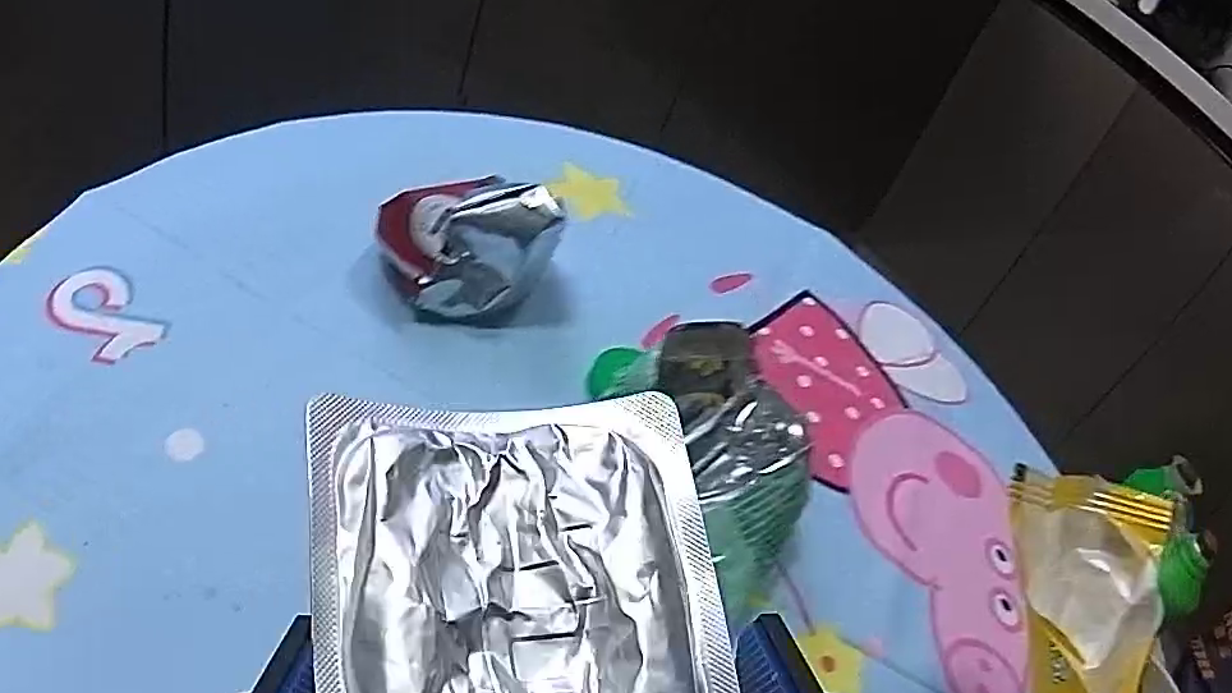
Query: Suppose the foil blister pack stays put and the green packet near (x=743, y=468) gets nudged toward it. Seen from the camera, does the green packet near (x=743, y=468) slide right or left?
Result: left
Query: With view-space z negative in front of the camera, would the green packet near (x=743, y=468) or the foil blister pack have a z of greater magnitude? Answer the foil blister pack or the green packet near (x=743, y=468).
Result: the green packet
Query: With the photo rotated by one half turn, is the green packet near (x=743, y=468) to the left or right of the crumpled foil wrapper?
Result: left
